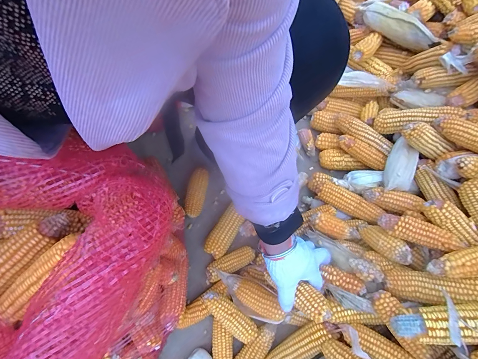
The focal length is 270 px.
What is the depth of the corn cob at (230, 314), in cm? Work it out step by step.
Opposite edges: (204, 294), (254, 339)
Actual size ≈ 12.9 cm
Size in pixels = √((254 − 204)² + (339 − 294)²) = 67 px
Depth = focal length × actual size / size in pixels = 270 × 12.9 / 67 = 52.0 cm
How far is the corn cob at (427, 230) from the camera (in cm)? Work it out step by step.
Opposite edges: (378, 218), (466, 245)
Actual size ≈ 15.8 cm
Size in pixels = √((466 − 378)² + (245 − 218)²) = 92 px
Depth = focal length × actual size / size in pixels = 270 × 15.8 / 92 = 46.4 cm
